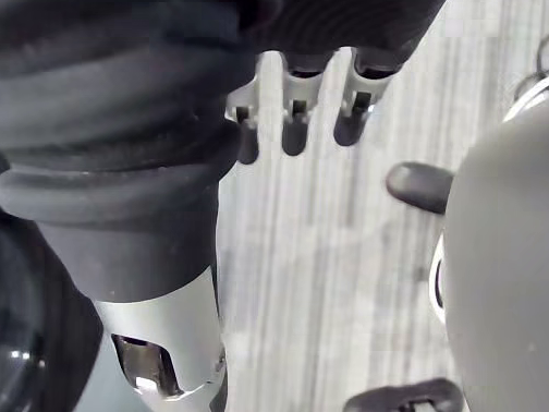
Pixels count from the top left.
Operator: how far apart the point at x=294, y=223 and the point at x=316, y=234
I need it in millimeters.
Robot: 45
Operator: Is the point at x=424, y=237 nearer the camera than the point at x=151, y=119, or is it the reverse?
Robot: point at x=151, y=119
Operator: From the camera's point of view, is the point at x=332, y=230 or the point at x=302, y=93 farther away?
Robot: point at x=332, y=230
Operator: what is distance between the point at x=453, y=77 and the point at x=332, y=230
I need it in millimeters.
Robot: 338
Operator: How far from the camera would you say the point at x=316, y=234 is? I need it in millimeters.
Robot: 602
Operator: How far is the point at x=453, y=77 from where the picture was taken? I need it in millimeters.
Robot: 566
